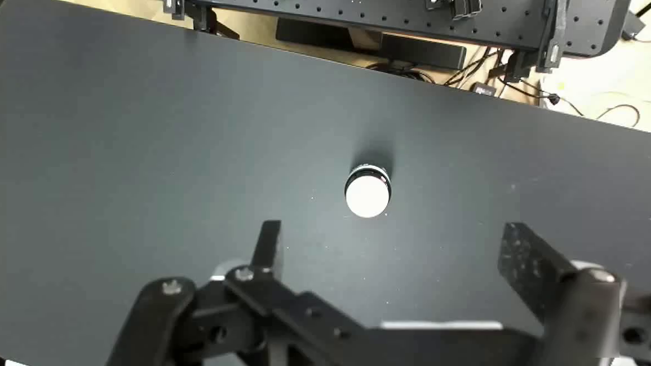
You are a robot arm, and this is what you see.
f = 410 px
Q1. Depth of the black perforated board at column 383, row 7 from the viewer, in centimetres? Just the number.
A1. 57.1

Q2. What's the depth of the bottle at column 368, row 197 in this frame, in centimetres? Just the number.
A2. 52.8

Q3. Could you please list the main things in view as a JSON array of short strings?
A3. ["dark tabletop", "small round object with a white top", "black gripper", "black perforated board", "cables"]

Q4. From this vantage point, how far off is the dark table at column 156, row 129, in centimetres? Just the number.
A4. 66.2

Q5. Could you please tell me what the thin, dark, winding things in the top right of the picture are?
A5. Cables

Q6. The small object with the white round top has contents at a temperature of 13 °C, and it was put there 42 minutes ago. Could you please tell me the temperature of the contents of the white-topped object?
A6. The contents of the white-topped object are at 13 °C.

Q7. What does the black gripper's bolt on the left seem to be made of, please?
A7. Metal

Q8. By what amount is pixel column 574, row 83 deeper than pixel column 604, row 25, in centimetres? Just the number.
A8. 78.1

